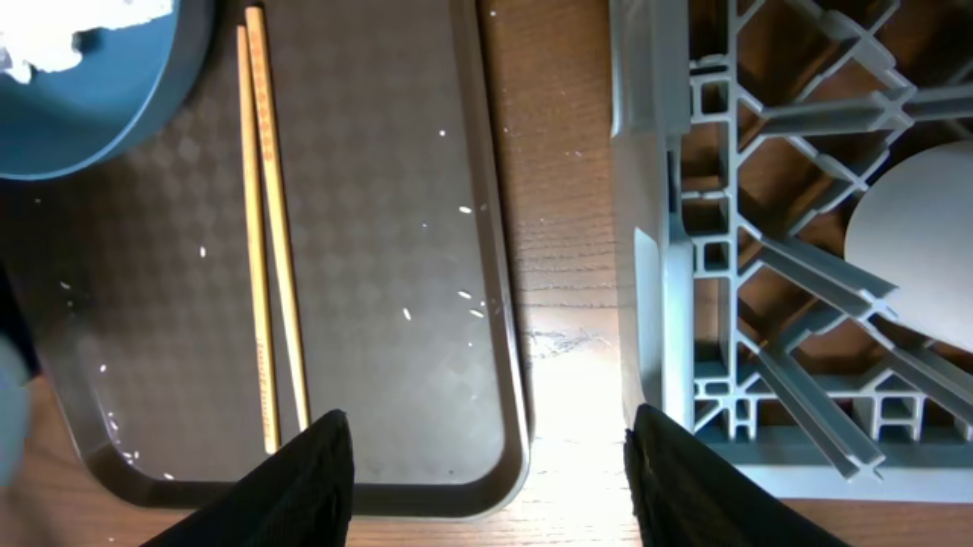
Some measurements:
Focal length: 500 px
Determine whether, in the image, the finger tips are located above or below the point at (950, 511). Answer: Above
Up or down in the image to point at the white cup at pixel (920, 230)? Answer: Up
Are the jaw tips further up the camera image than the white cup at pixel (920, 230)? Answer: Nope
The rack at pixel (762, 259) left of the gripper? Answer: Nope
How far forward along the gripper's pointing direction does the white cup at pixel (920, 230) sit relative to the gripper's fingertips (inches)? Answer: 3.2 inches
